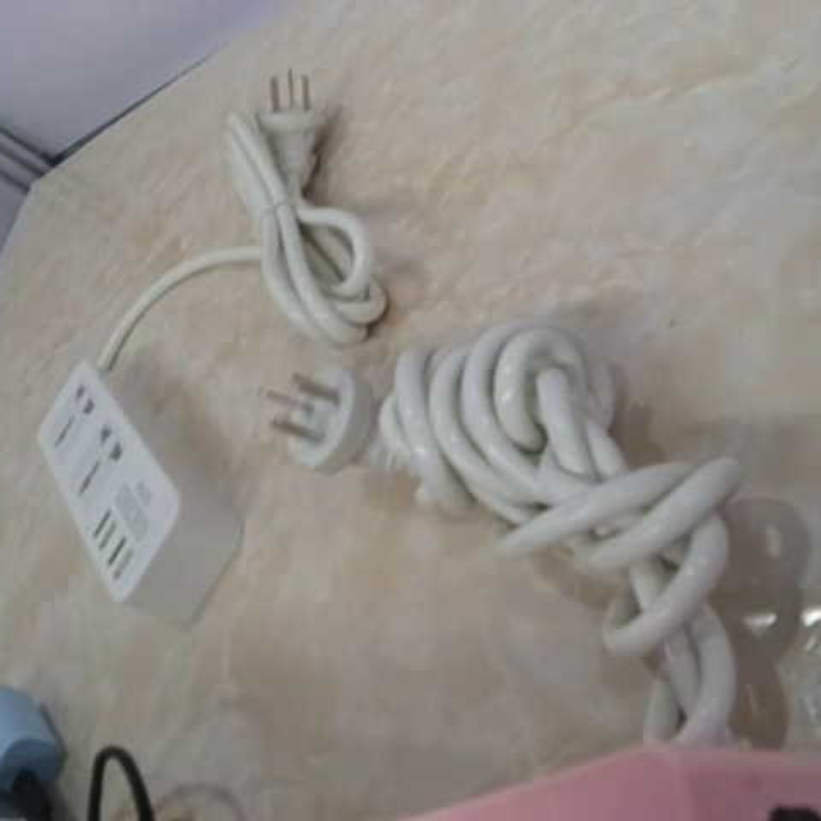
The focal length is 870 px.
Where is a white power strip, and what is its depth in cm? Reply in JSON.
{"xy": [161, 534], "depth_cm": 30.1}
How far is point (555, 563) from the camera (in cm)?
23.0
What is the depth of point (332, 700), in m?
0.260
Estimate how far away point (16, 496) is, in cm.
47.5
